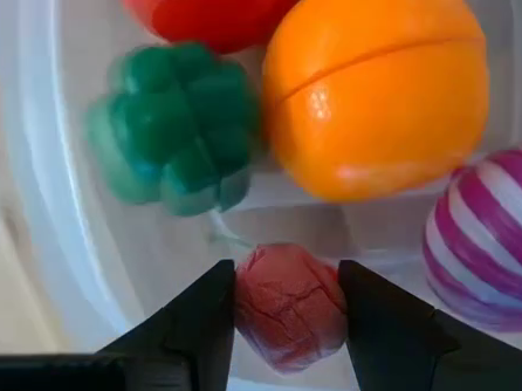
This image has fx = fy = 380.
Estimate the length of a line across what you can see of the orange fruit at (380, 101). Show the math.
Actual size ~ 5.0 cm
Edges: (263, 101), (487, 101)
Size in pixels = 487 - 263 = 224 px
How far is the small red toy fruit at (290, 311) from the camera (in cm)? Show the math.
Actual size ~ 3.1 cm
Edges: (290, 244), (290, 372)
Size in pixels = 372 - 244 = 128 px
Distance = focal length * actual size / size in pixels = 380 * 3.1 / 128 = 9.2 cm
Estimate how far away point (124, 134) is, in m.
0.08
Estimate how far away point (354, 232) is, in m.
0.13
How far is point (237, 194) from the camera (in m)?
0.10
